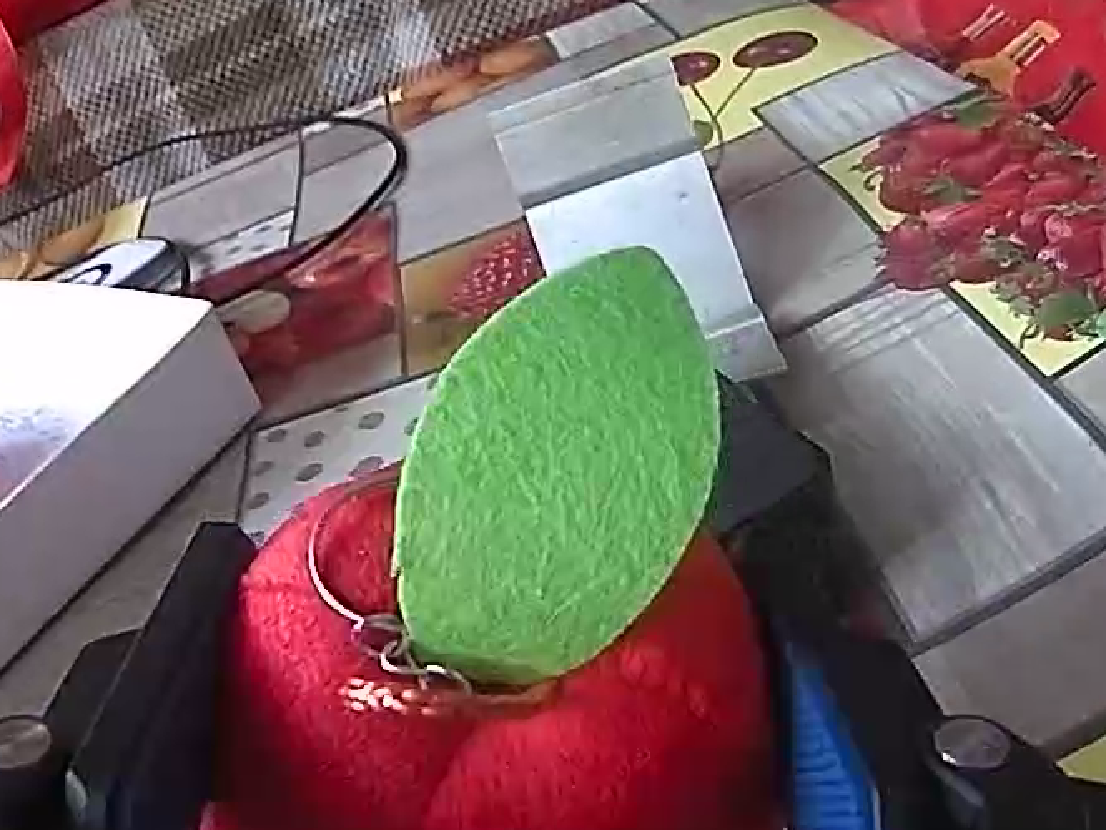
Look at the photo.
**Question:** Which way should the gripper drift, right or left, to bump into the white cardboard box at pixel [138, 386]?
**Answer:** Left

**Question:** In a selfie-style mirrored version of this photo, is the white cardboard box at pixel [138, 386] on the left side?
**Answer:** No

